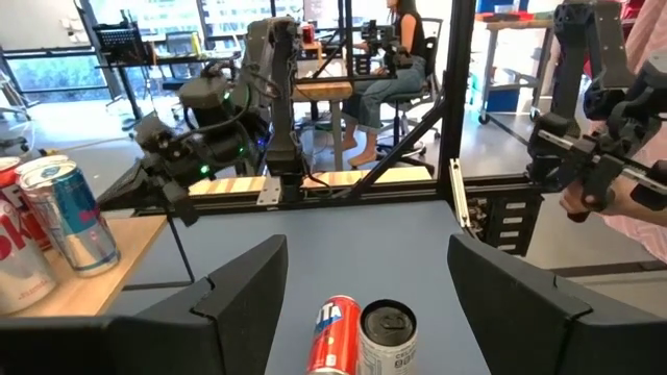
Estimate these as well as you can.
From the camera, how far is the Diet Coke can at (x=28, y=282) (centimetres)?

35.0 centimetres

What's the overall length of the slim can at (x=56, y=191) (centimetres)?

13.3 centimetres

